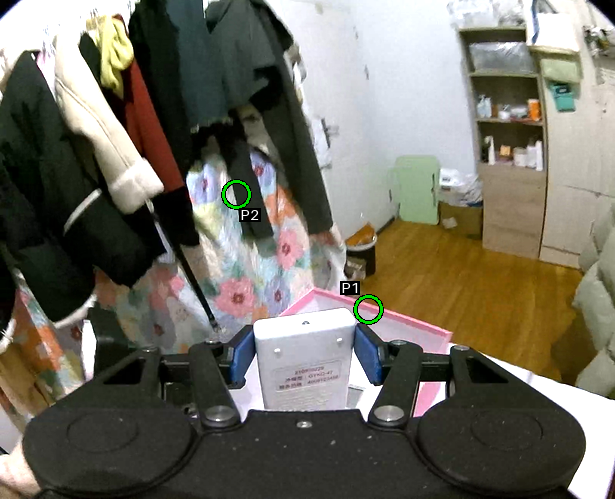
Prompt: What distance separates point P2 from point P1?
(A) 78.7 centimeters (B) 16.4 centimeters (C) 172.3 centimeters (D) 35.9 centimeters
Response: A

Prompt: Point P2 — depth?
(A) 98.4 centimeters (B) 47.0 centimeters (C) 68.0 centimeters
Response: A

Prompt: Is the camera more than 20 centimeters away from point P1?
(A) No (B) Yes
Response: B

